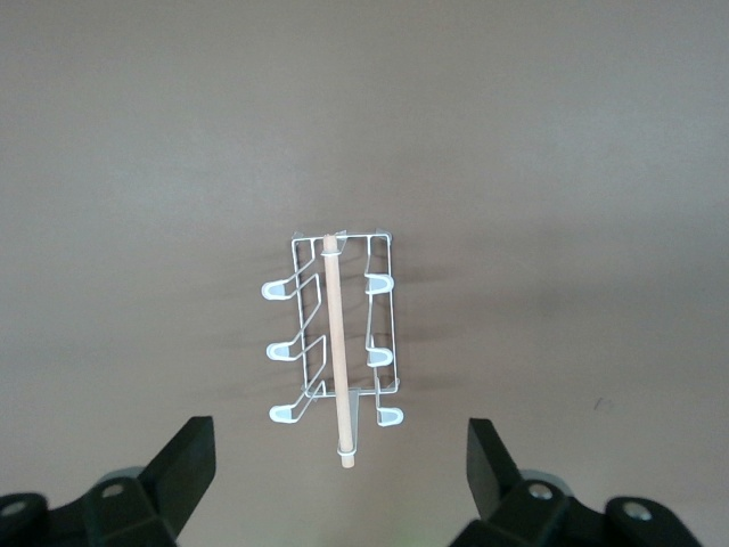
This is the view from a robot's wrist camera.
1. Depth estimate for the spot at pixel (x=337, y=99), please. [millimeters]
~574 millimeters
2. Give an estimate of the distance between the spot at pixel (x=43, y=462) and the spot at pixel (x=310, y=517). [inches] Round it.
~16 inches
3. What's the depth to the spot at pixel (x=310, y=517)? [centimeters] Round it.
~68 centimeters
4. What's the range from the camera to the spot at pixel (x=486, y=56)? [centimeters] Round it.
~56 centimeters
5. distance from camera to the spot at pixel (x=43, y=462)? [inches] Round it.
~26 inches
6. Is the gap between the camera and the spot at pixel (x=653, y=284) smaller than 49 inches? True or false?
true
